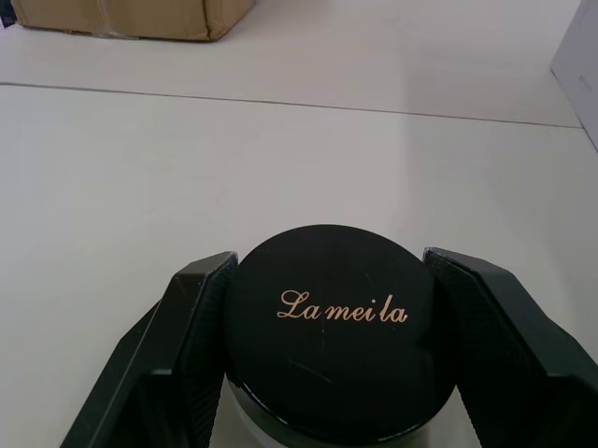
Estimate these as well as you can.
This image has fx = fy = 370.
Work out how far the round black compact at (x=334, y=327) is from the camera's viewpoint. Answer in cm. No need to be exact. 7 cm
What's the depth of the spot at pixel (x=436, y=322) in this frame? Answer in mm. 75 mm
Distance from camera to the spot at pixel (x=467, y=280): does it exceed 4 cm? yes
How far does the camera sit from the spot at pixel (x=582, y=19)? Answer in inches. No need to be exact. 8 in
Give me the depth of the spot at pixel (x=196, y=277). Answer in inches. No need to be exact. 3 in
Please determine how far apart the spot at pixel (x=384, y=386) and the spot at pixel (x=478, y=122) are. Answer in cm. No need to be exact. 18 cm
